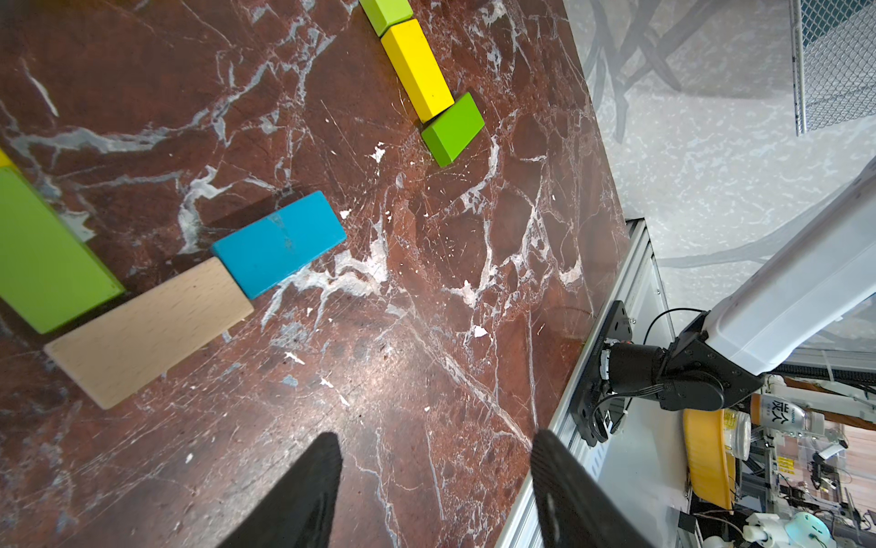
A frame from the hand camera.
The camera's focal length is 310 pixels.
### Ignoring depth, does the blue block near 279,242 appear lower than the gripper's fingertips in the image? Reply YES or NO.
NO

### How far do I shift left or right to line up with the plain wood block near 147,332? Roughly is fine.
12 centimetres to the left

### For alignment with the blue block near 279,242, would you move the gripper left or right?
left

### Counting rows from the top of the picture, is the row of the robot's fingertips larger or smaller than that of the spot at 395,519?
smaller

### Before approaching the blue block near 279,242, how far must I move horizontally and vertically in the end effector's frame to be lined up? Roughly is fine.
8 centimetres to the left, then 3 centimetres up

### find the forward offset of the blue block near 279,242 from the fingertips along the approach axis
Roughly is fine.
approx. 8 centimetres

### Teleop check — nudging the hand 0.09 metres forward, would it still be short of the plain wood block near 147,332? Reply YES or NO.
NO

